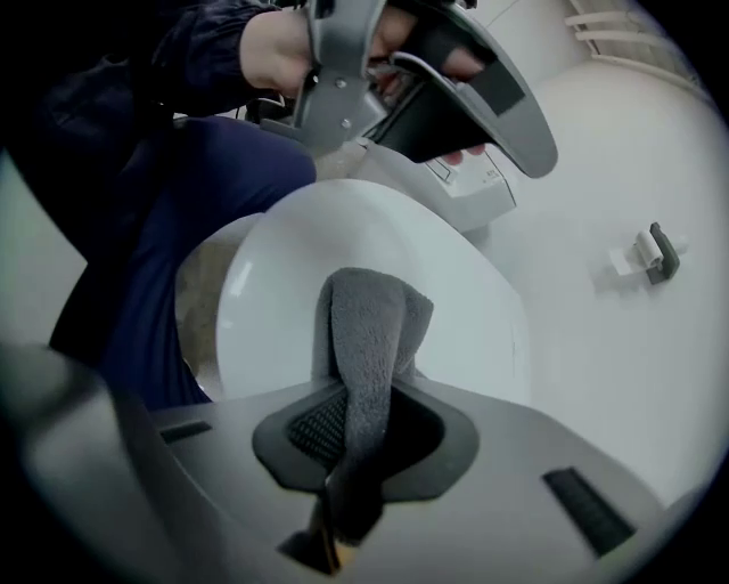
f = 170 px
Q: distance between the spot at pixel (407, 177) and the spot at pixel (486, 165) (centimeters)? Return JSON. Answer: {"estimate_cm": 39.7}
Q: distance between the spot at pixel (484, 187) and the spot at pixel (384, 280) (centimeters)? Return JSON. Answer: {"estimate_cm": 77.4}
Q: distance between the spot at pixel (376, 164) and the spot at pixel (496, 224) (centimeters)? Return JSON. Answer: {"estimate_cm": 73.4}
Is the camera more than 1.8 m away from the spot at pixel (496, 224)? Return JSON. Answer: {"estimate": false}
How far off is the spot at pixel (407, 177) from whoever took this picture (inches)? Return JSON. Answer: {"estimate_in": 26.1}
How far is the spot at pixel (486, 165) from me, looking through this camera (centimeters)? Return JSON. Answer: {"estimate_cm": 60.2}
